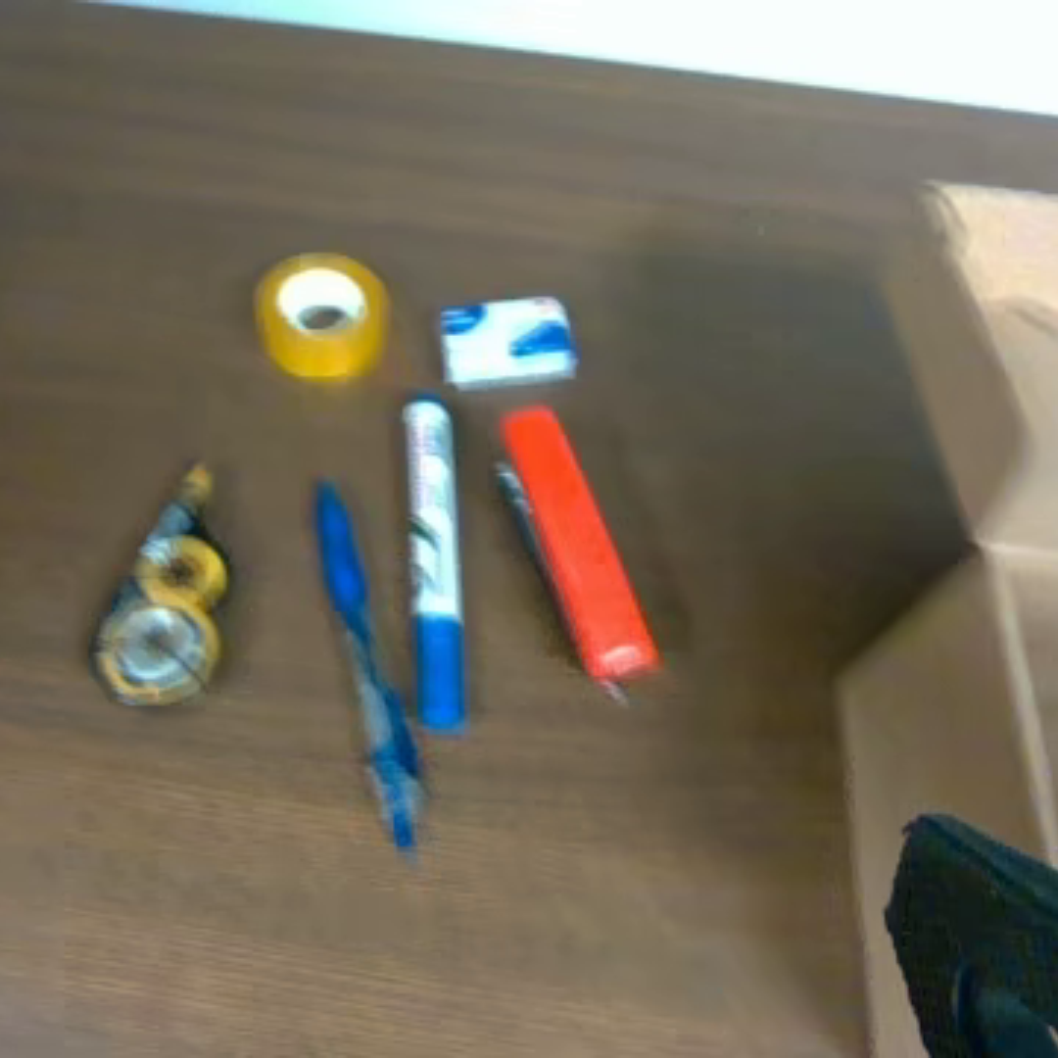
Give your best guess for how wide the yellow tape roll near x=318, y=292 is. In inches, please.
2.2 in
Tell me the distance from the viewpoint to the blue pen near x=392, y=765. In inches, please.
12.6 in
